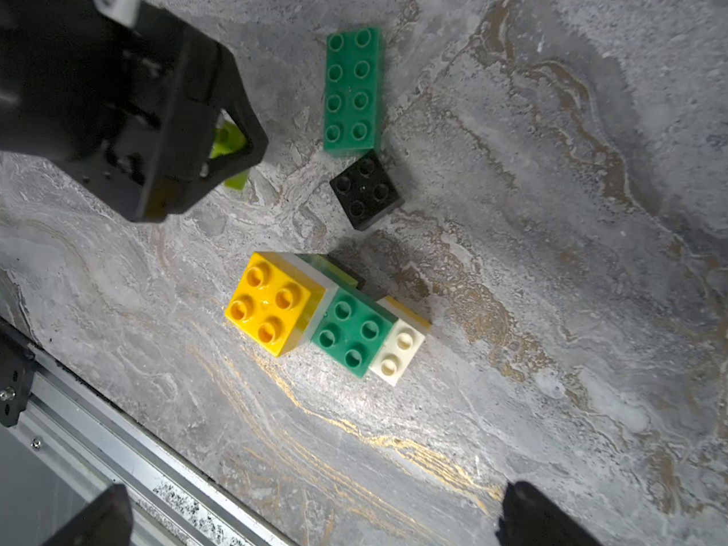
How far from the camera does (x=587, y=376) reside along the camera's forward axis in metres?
0.223

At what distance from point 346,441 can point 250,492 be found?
88mm

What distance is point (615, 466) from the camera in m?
0.220

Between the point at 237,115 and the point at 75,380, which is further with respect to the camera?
the point at 75,380

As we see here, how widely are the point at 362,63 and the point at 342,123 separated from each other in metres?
0.032

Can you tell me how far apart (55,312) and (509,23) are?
40.3cm

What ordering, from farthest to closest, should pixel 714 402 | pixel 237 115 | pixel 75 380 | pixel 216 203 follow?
pixel 75 380
pixel 216 203
pixel 714 402
pixel 237 115

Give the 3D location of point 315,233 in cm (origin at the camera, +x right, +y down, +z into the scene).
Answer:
(-3.5, -2.5, 25.9)

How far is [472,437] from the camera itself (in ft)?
0.778

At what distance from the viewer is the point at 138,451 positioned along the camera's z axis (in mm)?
300

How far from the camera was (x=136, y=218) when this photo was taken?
14.6cm

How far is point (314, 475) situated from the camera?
0.859 feet

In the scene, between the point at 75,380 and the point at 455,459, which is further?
the point at 75,380

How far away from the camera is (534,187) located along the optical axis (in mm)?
228

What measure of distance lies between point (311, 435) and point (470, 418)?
10.6 cm

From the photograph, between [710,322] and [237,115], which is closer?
[237,115]

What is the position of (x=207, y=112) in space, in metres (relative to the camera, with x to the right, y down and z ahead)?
(-0.065, -0.061, 0.154)

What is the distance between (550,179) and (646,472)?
15.3cm

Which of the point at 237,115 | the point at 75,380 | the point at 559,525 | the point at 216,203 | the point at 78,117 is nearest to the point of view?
the point at 559,525

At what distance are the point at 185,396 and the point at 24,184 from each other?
0.790 feet

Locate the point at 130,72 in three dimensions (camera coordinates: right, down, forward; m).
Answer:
(-0.089, -0.071, 0.139)

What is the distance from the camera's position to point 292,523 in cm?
26.7

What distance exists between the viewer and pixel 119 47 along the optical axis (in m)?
0.136
